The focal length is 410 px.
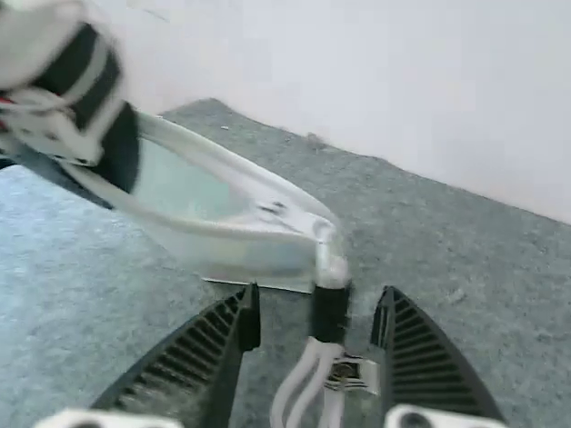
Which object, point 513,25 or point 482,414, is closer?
point 482,414

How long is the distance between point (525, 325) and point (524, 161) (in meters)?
0.172

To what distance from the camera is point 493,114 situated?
1.290 ft

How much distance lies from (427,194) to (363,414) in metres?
0.263

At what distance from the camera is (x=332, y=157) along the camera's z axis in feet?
1.701

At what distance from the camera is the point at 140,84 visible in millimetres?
829

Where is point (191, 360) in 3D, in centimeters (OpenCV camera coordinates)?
(-2.2, 3.4, 9.6)

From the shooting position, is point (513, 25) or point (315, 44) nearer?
point (513, 25)

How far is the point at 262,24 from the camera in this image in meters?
0.544

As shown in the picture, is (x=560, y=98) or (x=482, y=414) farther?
(x=560, y=98)

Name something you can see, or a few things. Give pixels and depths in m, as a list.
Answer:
- pale wall (405, 76): 0.439 m

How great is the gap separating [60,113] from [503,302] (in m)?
0.320

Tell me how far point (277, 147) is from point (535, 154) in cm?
29.9

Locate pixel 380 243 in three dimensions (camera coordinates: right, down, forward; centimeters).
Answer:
(9.0, 2.8, 38.6)

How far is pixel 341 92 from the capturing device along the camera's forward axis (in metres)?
0.503

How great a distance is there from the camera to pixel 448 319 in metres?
0.308

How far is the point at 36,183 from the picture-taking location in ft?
1.684

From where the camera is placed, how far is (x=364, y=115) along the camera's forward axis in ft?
1.627
